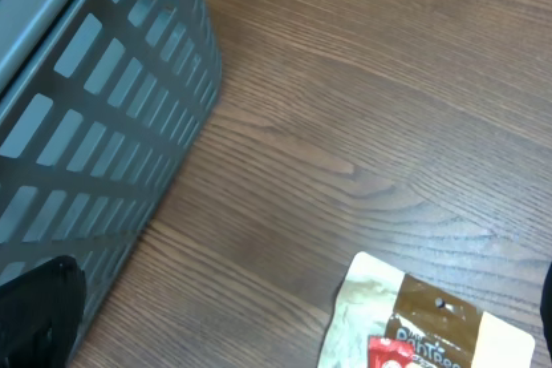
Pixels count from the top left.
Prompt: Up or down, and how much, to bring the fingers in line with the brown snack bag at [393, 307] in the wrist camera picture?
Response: 20.8 cm down.

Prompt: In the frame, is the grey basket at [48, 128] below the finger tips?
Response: No.

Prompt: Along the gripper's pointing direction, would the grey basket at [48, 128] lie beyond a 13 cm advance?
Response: No.

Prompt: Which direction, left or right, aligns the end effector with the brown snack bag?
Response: Right.

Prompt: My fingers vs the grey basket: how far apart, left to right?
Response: 11.1 cm to the left.

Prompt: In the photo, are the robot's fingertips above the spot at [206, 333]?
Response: Yes.

